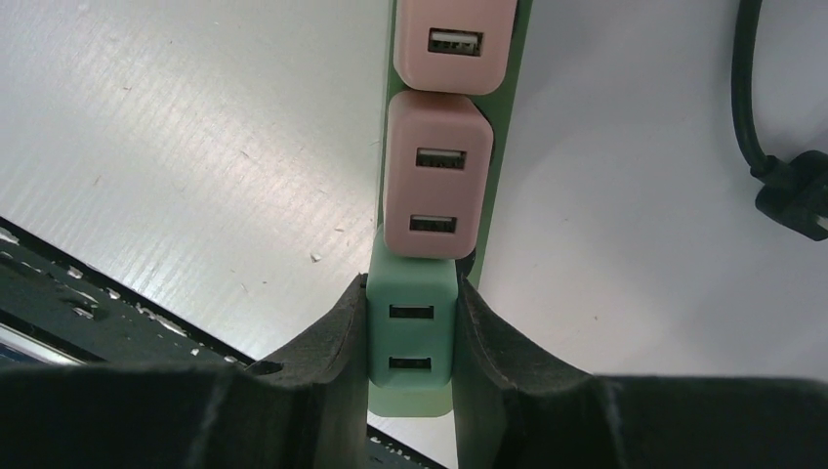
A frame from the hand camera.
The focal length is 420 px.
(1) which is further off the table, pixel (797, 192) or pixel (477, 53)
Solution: Pixel (477, 53).
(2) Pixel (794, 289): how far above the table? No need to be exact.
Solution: Approximately 0.00 meters.
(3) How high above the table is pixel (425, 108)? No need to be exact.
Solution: Approximately 0.07 meters.
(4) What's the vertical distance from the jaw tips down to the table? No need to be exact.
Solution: Approximately 0.05 meters.
